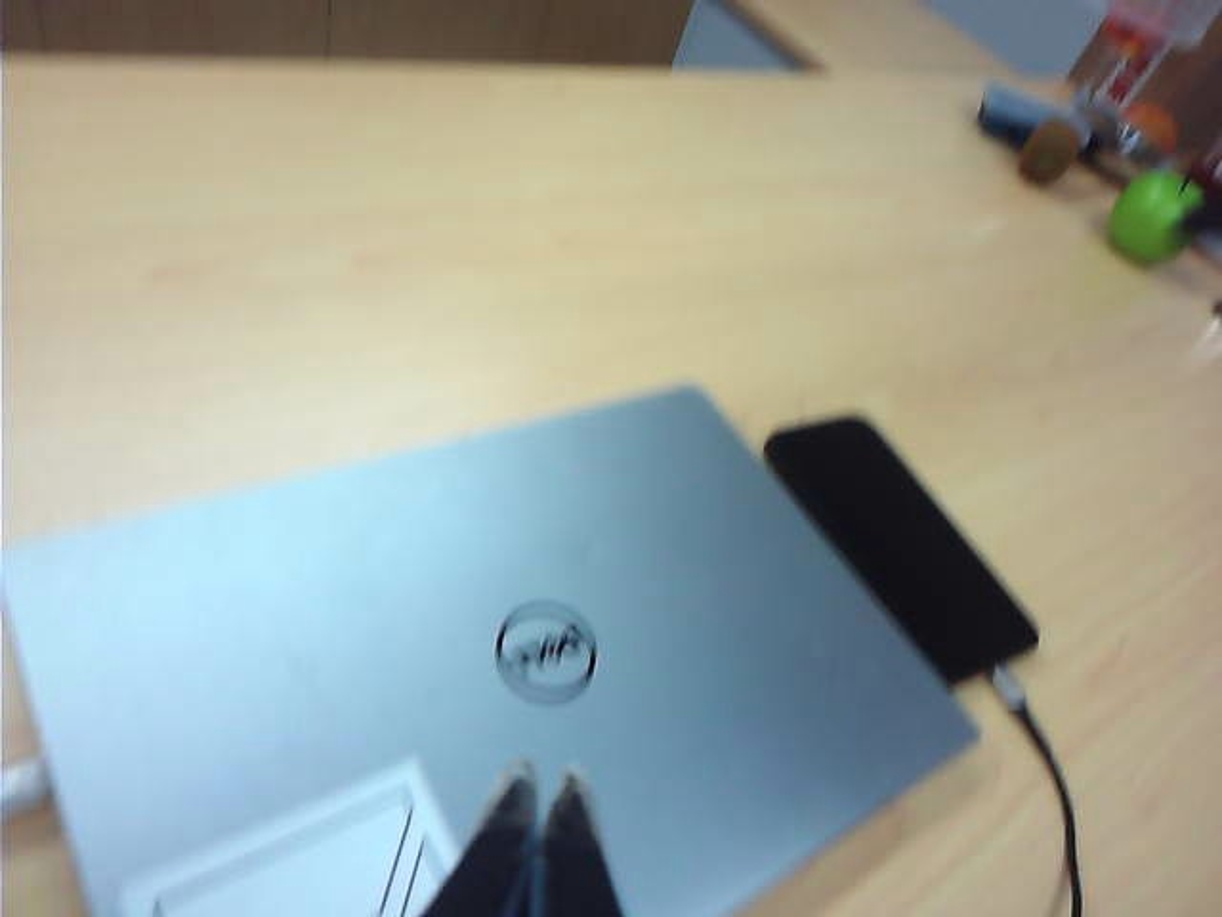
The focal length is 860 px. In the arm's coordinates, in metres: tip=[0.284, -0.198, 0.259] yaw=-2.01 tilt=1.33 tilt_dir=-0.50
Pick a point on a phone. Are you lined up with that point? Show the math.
Phone: at (837, 467)
Where the gripper would land, going straight down: below the image
Gap right in the image: about 0.177 m
Gap up in the image: about 0.305 m
Image right, in the arm's axes = (cos(yaw), sin(yaw)) = (cos(-2.01), sin(-2.01)) = (-0.425, -0.905)
Image up, in the arm's axes = (-sin(yaw), cos(yaw)) = (0.905, -0.425)
Move = gap right * image right + gap up * image up = 0.177 * (-0.425, -0.905) + 0.305 * (0.905, -0.425) = (0.201, -0.290) m
Goal = tip + move = (0.284, -0.198) + (0.201, -0.290) = (0.485, -0.488) m
Length of the move = sqrt(0.201^2 + (-0.290)^2) = 0.353 m
Lined up (within 0.02 m)? 0.353 >= 0.02, so no
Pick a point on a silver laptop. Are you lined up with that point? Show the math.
Silver laptop: at (592, 591)
Where the gripper would land, going straight down: below the image
Gap right in the image: about 0.043 m
Gap up in the image: about 0.185 m
Image right, in the arm's axes = (cos(yaw), sin(yaw)) = (cos(-2.01), sin(-2.01)) = (-0.425, -0.905)
Image up, in the arm's axes = (-sin(yaw), cos(yaw)) = (0.905, -0.425)
Move = gap right * image right + gap up * image up = 0.043 * (-0.425, -0.905) + 0.185 * (0.905, -0.425) = (0.149, -0.118) m
Goal = tip + move = (0.284, -0.198) + (0.149, -0.118) = (0.433, -0.316) m
Length of the move = sqrt(0.149^2 + (-0.118)^2) = 0.190 m
Lined up (within 0.02 m)? 0.190 >= 0.02, so no
